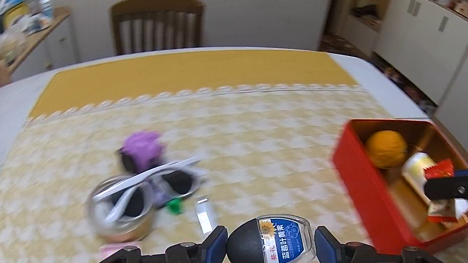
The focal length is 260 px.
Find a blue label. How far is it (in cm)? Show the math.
Position in the image: (282, 239)
Endpoints: (279, 217), (286, 262)
Size in pixels = sqrt((286 - 279)^2 + (262 - 217)^2) = 46 px
Physical size ≈ 2.6 cm
Distance from the camera = focal length * physical size / size in pixels = 260 * 2.6 / 46 = 14.7 cm
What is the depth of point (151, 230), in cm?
24.7
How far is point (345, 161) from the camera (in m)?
0.319
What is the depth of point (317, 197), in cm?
31.2
